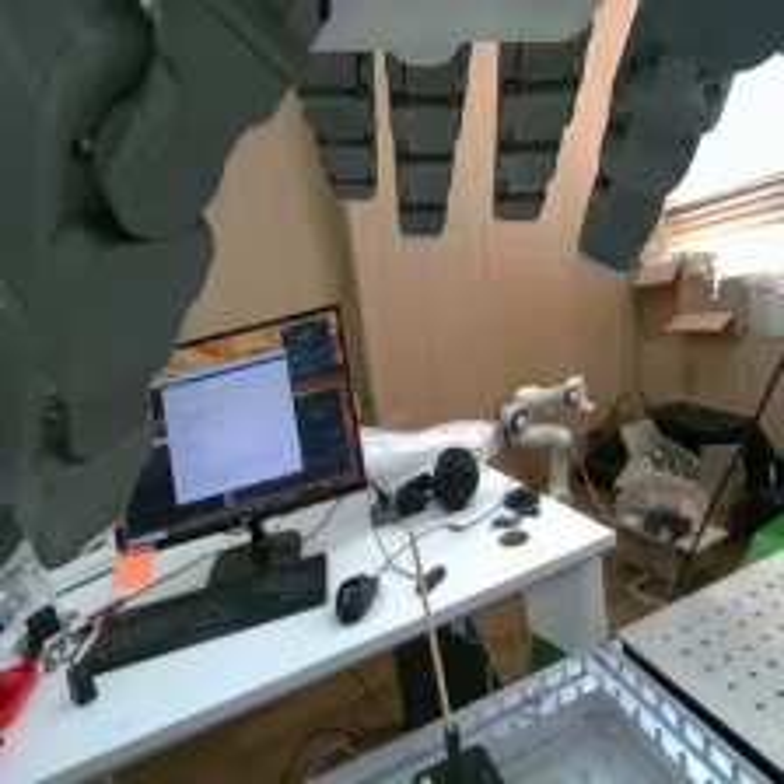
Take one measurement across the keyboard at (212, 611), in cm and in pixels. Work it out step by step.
Physical span: about 42.0 cm
Edges: (92, 648), (323, 577)
Span in the image = sqrt((323 - 92)^2 + (648 - 577)^2) = 242 px
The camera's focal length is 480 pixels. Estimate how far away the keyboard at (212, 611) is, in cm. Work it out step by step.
Distance from the camera = focal length * physical span / span in the image = 480 * 42.0 / 242 = 83.3 cm
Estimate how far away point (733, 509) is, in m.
2.218
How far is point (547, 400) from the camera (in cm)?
281.1
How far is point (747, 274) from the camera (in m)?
2.563
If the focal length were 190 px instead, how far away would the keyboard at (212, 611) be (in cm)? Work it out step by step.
Distance from the camera = focal length * physical span / span in the image = 190 * 42.0 / 242 = 33.0 cm
